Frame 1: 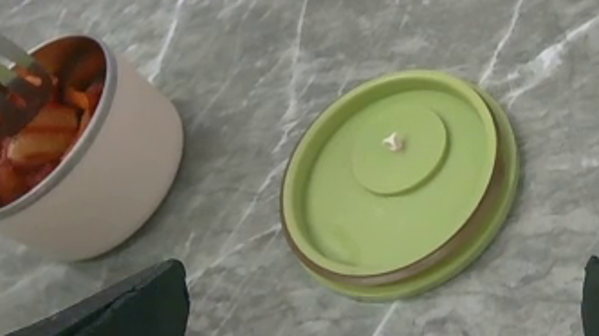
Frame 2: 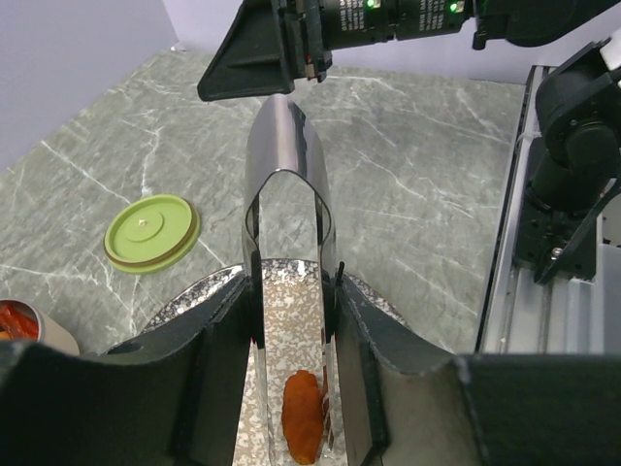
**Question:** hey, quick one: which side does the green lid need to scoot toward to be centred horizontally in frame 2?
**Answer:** right

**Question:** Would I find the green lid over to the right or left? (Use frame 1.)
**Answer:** right

